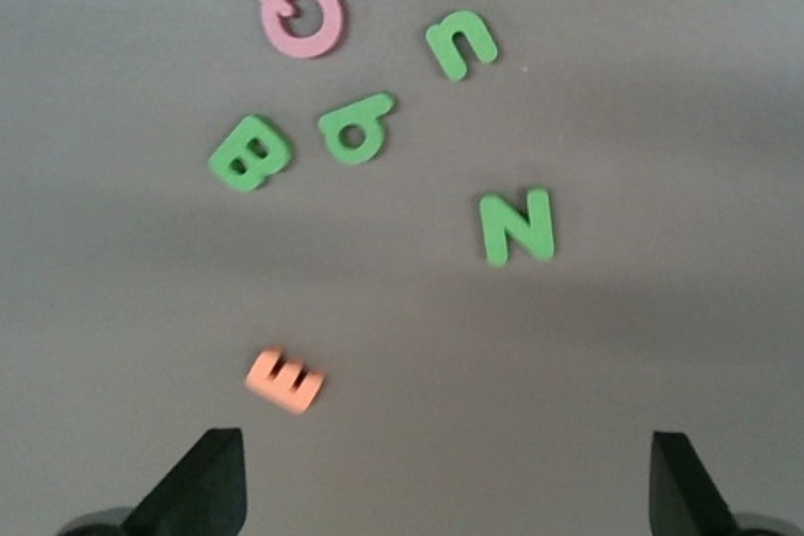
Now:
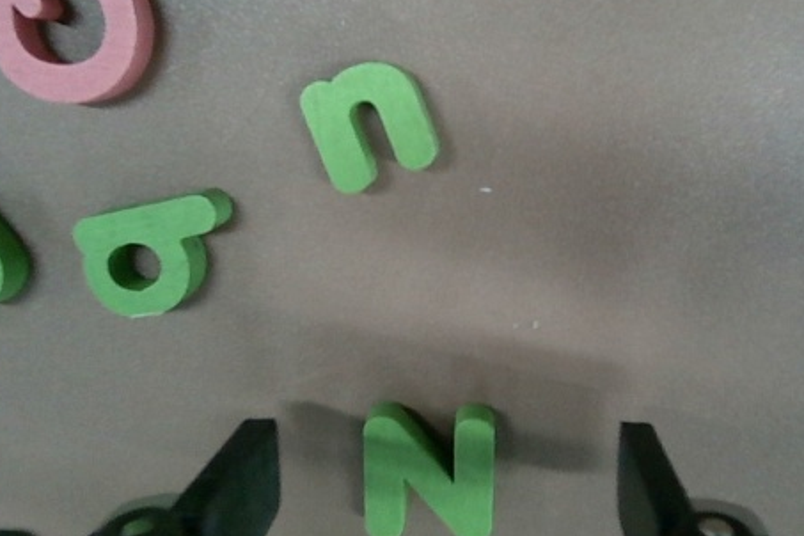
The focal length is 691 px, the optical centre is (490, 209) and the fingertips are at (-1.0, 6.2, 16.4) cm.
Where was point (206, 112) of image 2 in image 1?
[375, 51]
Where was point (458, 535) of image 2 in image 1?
[536, 253]
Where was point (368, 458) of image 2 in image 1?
[483, 220]
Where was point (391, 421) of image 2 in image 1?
[492, 199]
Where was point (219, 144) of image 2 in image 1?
[384, 66]
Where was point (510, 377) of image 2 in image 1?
[552, 167]
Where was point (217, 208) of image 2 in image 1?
[390, 99]
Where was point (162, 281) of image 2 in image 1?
[366, 142]
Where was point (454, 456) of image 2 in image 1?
[529, 211]
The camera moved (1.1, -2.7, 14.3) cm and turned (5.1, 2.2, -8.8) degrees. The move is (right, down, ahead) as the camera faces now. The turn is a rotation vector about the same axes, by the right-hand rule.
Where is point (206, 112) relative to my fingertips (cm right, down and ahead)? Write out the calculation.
Match in image 1: (375, 51)
Lens distortion: small
With the camera's turn undone = (375, 51) rotated by (-5.1, -2.2, 8.8) degrees = (371, 96)
Disparity in x = 371 − 206 = 165 px
Pixels from centre = 371 − 490 = -119 px
Depth = (focal length × move right − pixels from centre × move ahead) ÷ disparity = (691 × 1.1 − (-119) × 14.3) ÷ 165 = (760.1 − (-1701.7)) ÷ 165 = 2461.8 ÷ 165 = 14.9 cm
Right of the camera = (x − centre x) × depth ÷ focal length = (206 − 490) × 14.9 ÷ 691 = -6.1 cm
Down from the camera = (y − centre y) × depth ÷ focal length = (112 − 209) × 14.9 ÷ 691 = -2.1 cm
Offset = (right, down, depth) − fingertips = (-6.1, -2.1, 14.9) − (-1.0, 6.2, 16.4) = (-5.1, -8.3, -1.5) cm
Between the fingers? no
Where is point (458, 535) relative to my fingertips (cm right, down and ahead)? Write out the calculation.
Match in image 1: (536, 253)
Lens distortion: small
With the camera's turn undone = (536, 253) rotated by (-5.1, -2.2, 8.8) degrees = (498, 319)
Disparity in y = 319 − 535 = -216 px
Pixels from centre = 319 − 209 = 110 px
Depth = (focal length × move down − pixels from centre × move ahead) ÷ disparity = (691 × (-2.7) − 110 × 14.3) ÷ (-216) = (-1865.7 − 1573) ÷ (-216) = -3438.7 ÷ (-216) = 15.9 cm
Right of the camera = (x − centre x) × depth ÷ focal length = (458 − 490) × 15.9 ÷ 691 = -0.7 cm
Down from the camera = (y − centre y) × depth ÷ focal length = (535 − 209) × 15.9 ÷ 691 = 7.5 cm
Offset = (right, down, depth) − fingertips = (-0.7, 7.5, 15.9) − (-1.0, 6.2, 16.4) = (0.3, 1.3, -0.5) cm
Between the fingers? maybe
